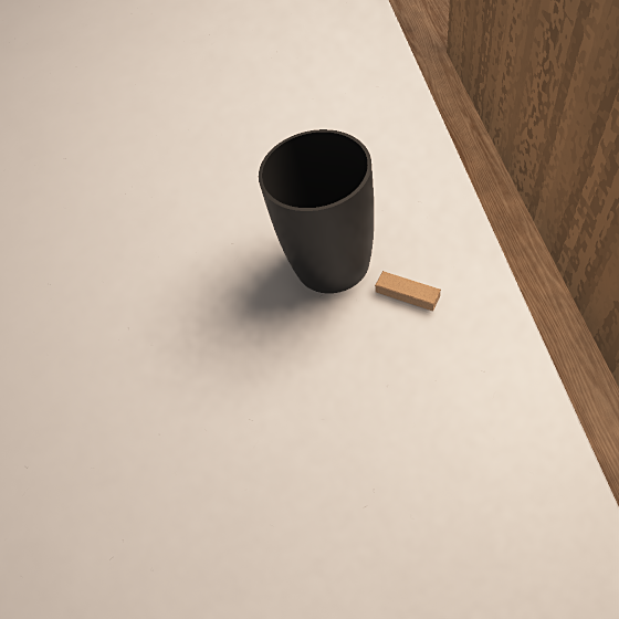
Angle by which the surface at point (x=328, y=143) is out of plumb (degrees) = 0 degrees
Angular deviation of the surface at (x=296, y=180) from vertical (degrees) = 2 degrees
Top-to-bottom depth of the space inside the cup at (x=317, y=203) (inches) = 4.8 in
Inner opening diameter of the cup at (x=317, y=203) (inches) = 3.5 in
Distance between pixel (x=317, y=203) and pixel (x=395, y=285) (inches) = 4.5 in
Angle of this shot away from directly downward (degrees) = 34 degrees
